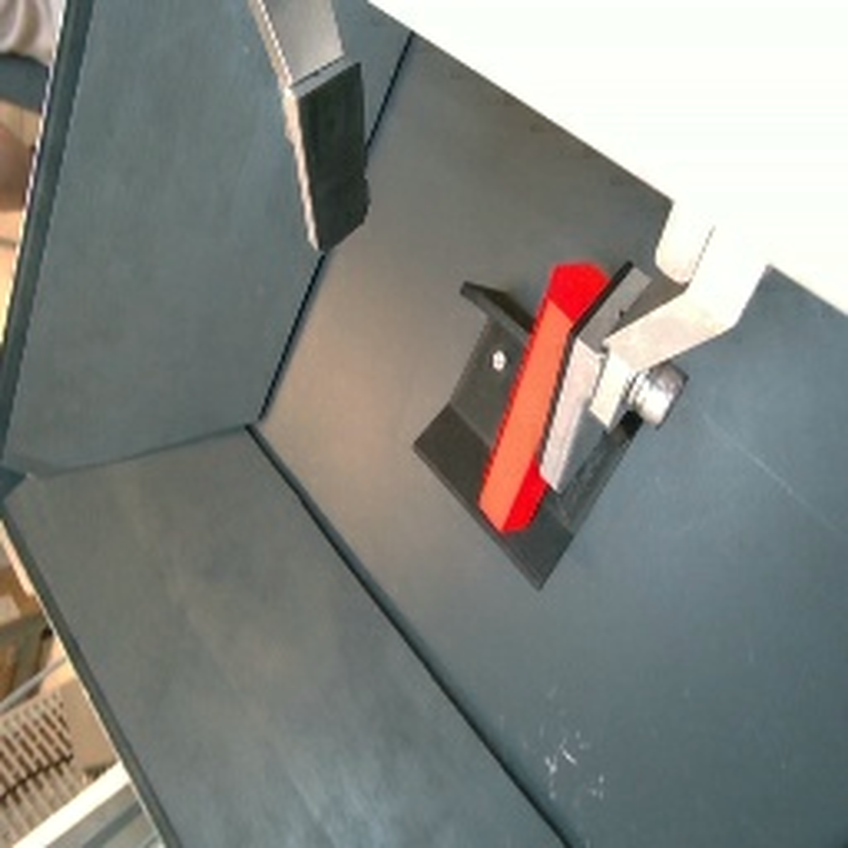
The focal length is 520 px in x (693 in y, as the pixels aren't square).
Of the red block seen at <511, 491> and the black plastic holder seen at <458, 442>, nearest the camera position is the red block.
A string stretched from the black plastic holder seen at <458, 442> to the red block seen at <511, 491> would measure 70 millimetres.
